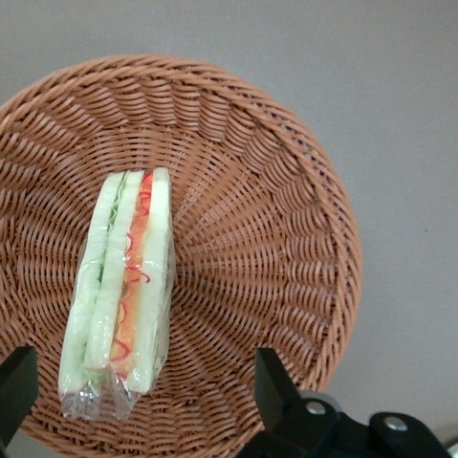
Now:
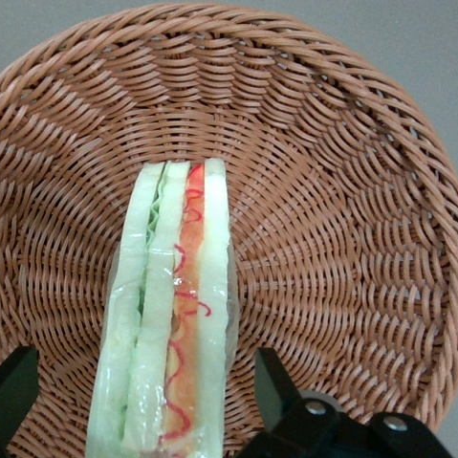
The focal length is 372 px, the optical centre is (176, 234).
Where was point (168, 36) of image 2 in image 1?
[119, 79]
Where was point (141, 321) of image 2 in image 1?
[100, 287]
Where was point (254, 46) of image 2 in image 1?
[183, 84]
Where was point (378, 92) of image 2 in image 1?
[277, 116]
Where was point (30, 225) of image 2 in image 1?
[24, 223]
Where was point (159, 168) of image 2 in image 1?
[120, 177]
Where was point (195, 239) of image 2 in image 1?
[141, 228]
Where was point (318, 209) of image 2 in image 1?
[248, 204]
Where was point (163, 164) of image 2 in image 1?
[123, 173]
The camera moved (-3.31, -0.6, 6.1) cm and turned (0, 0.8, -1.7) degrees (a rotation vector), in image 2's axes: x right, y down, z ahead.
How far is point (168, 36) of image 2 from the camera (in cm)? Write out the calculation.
Same point in image 1: (119, 79)
Lens distortion: small
With the camera's turn undone = (119, 79) rotated by (0, -0.8, 1.7) degrees = (118, 77)
Shift in x = 118 − 168 = -50 px
Pixels from centre = 118 − 176 = -58 px
Depth = (focal length × move right − pixels from centre × move ahead) / shift = (372 × (-3.31) − (-58) × 6.1) / (-50) = (-1231.32 − (-353.8)) / (-50) = -877.52 / (-50) = 17.6 cm
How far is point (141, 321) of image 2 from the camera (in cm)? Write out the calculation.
Same point in image 1: (100, 287)
Lens distortion: small
With the camera's turn undone = (100, 287) rotated by (0, -0.8, 1.7) degrees = (93, 285)
Shift in x = 93 − 141 = -48 px
Pixels from centre = 93 − 176 = -83 px
Depth = (focal length × move right − pixels from centre × move ahead) / shift = (372 × (-3.31) − (-83) × 6.1) / (-48) = (-1231.32 − (-506.3)) / (-48) = -725.02 / (-48) = 15.1 cm
